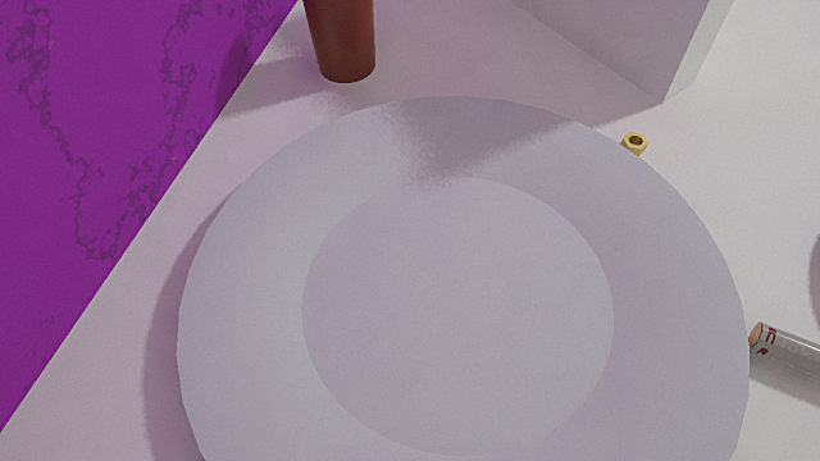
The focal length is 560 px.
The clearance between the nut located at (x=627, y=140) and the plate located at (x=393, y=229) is 1.2 centimeters.
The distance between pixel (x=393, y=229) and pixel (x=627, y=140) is 15.1 centimeters.
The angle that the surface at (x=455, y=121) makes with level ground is 7 deg.
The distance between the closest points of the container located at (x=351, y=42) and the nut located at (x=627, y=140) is 16.9 centimeters.
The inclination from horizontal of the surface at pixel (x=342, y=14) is 88 deg.
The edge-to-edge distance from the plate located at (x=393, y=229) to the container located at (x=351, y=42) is 4.1 centimeters.
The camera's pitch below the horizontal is 55 deg.
